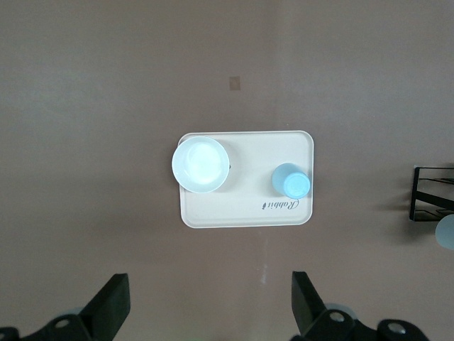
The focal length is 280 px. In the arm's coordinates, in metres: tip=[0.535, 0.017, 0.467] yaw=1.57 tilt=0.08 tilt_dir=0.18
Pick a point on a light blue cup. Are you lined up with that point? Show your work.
Light blue cup: pixel (291, 181)
Going straight down, the gripper lands at: (221, 169)
Offset right in the image: about 0.139 m
Offset up in the image: about -0.019 m
Image right, in the arm's axes = (cos(yaw), sin(yaw)) = (cos(1.57), sin(1.57)) = (0.001, 1.000)
Image up, in the arm's axes = (-sin(yaw), cos(yaw)) = (-1.000, 0.001)
Move = offset right * image right + offset up * image up = 0.139 * (0.001, 1.000) + (-0.019) * (-1.000, 0.001) = (0.019, 0.139) m
Target = tip + move = (0.535, 0.017) + (0.019, 0.139) = (0.554, 0.156) m
Distance to move = sqrt(0.019^2 + 0.139^2) = 0.140 m
Lined up (within 0.02 m)? 0.140 >= 0.02, so no
